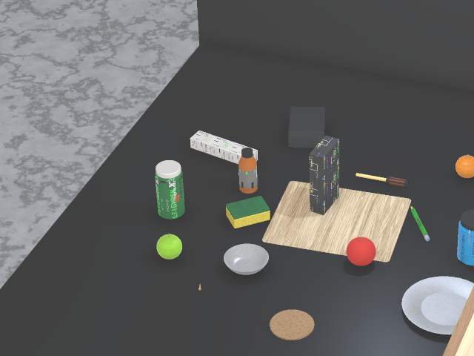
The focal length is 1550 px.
Prompt: Is distance camera to the sponge seen at [247, 212] smaller than 9 meters? Yes or no?
Response: yes

Prompt: Can you tell if the box seen at [324, 175] is more than 8.8 meters away from the camera? Yes or no?
Response: no

Prompt: Relative to the camera, is pixel [209, 83] farther off than pixel [370, 245]? Yes or no?
Response: yes

Prompt: Work out how far the bowl seen at [246, 259] is from the camera's viewpoint. Report lengths in m.
Response: In camera coordinates, the bowl seen at [246, 259] has a depth of 3.79 meters.

Prompt: How far is it from pixel [426, 328] over to the box seen at [324, 175], in m?
Response: The estimated distance from the box seen at [324, 175] to pixel [426, 328] is 0.52 meters.

